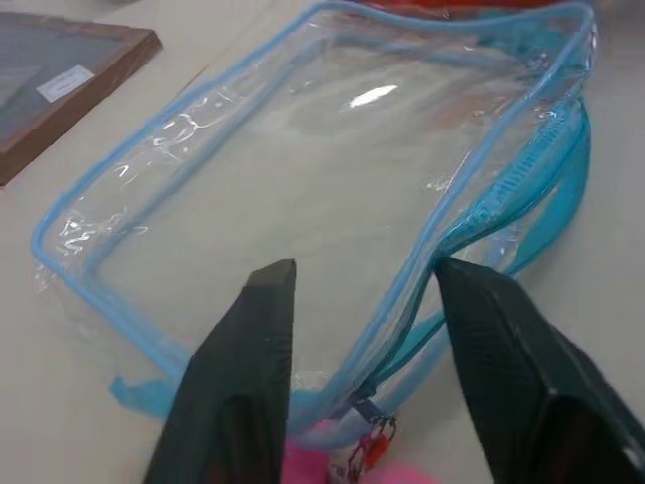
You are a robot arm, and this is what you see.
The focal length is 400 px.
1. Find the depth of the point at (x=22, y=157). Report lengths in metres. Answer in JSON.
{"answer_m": 0.303}
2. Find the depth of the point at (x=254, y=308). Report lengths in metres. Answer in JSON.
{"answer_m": 0.074}
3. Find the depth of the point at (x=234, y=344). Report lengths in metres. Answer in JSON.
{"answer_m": 0.067}
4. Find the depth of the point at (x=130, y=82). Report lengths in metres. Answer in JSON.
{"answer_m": 0.352}
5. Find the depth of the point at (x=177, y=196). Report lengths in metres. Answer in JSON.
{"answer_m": 0.227}
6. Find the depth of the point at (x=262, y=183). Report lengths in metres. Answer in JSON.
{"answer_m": 0.219}
